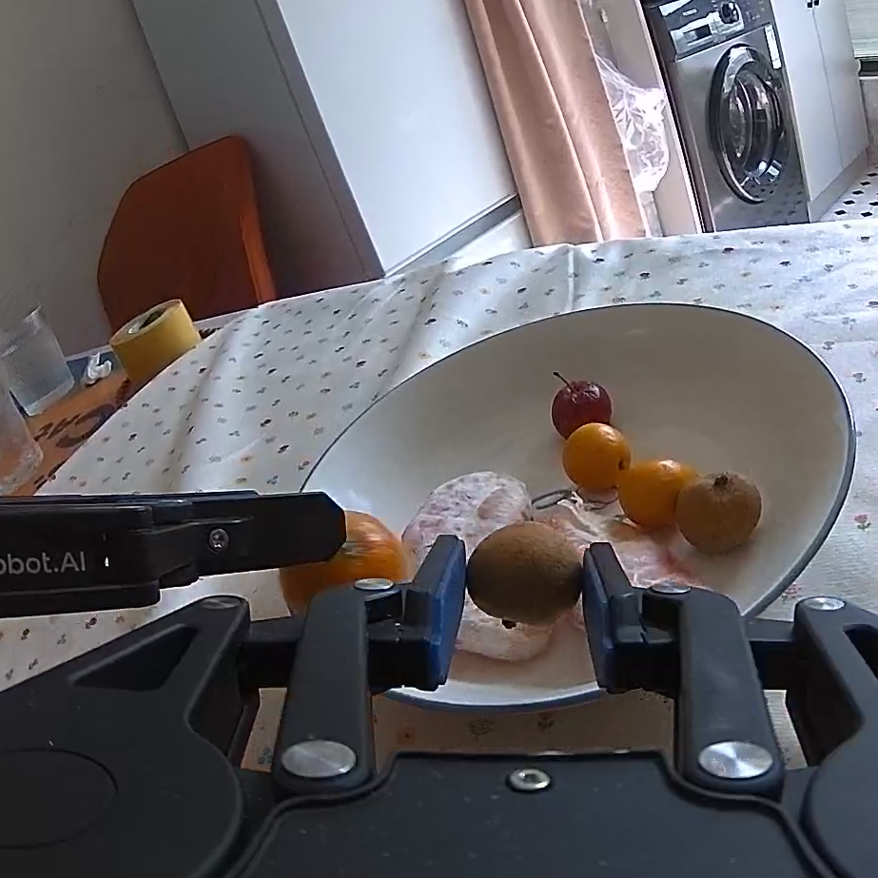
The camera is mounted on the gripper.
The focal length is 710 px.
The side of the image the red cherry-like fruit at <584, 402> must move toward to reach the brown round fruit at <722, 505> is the right.
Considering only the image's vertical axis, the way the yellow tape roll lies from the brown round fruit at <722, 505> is up.
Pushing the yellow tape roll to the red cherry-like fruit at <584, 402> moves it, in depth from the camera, closer
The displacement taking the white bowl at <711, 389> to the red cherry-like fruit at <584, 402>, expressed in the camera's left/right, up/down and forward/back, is 4.9 cm to the left, 0.5 cm down and 1.3 cm forward.
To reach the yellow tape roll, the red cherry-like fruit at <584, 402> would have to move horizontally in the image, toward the left.
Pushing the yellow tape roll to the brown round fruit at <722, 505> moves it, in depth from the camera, closer
